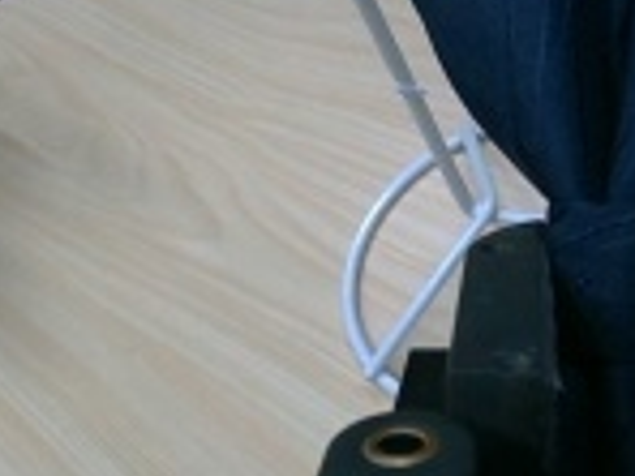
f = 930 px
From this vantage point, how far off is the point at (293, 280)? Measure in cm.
38.1
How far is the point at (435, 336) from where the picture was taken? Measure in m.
0.332
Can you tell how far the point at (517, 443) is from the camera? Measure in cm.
7.5
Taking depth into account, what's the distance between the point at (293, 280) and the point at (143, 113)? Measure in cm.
15.5
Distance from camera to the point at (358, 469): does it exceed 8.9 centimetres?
No.
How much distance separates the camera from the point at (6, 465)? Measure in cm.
39.0
